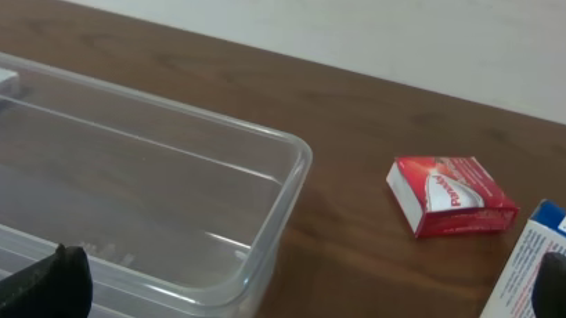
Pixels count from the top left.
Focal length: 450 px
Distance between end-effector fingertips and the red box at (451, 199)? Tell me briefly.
roughly 0.279 meters
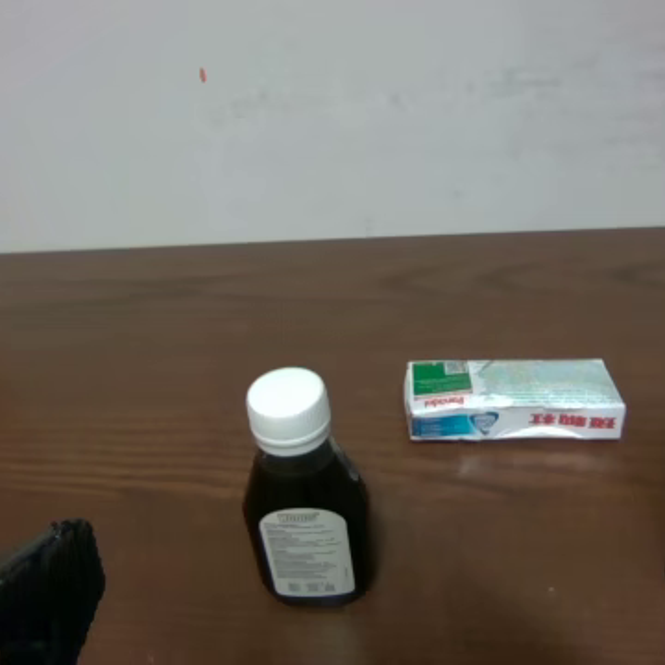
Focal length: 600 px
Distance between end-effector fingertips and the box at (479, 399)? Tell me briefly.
roughly 0.248 meters
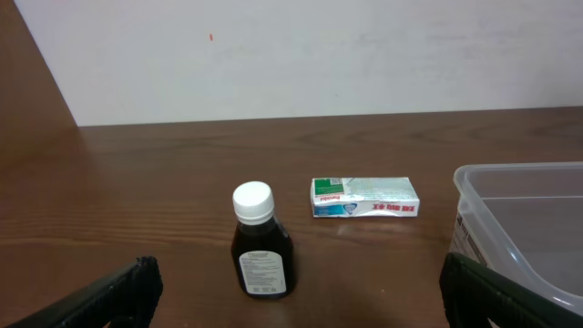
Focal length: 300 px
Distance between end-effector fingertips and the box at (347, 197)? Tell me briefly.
roughly 0.248 meters
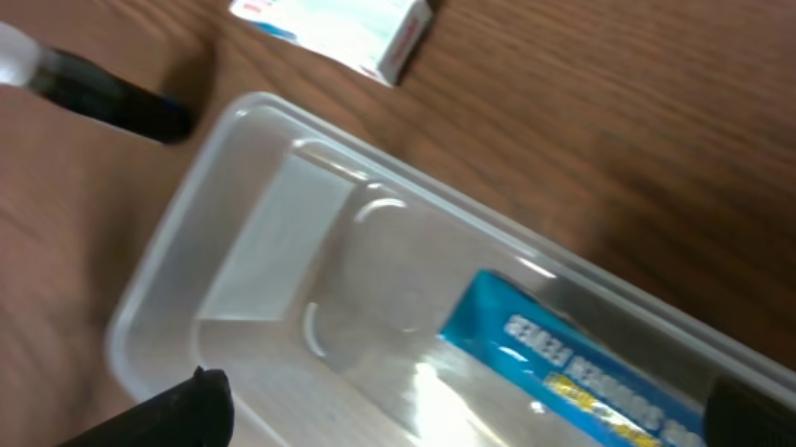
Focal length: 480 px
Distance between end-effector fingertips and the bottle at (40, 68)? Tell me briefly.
roughly 0.303 meters
